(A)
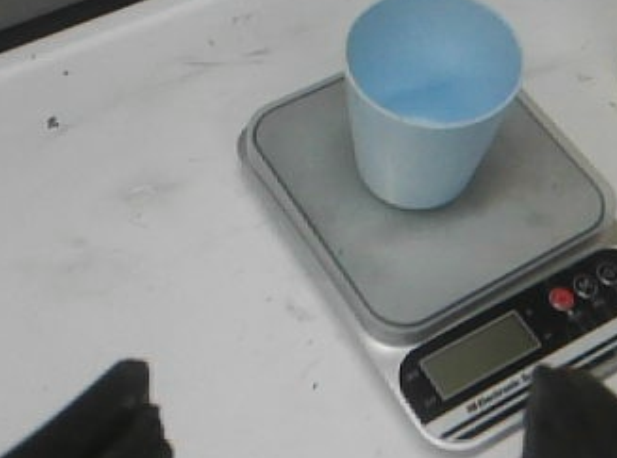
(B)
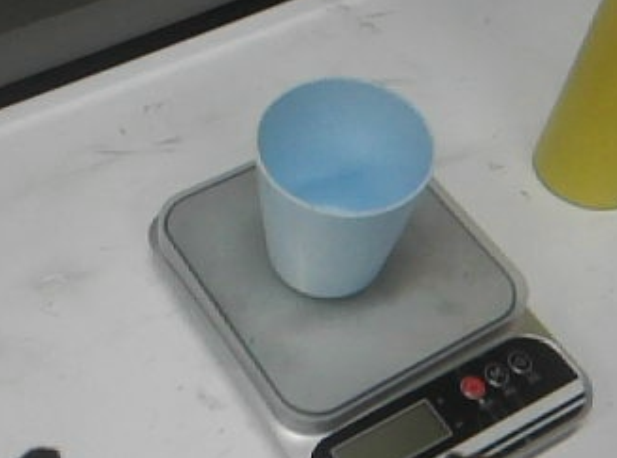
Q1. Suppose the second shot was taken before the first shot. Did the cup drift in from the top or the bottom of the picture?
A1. The bottom.

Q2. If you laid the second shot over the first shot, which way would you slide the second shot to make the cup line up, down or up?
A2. Up.

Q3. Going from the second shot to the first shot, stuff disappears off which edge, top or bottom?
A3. Top.

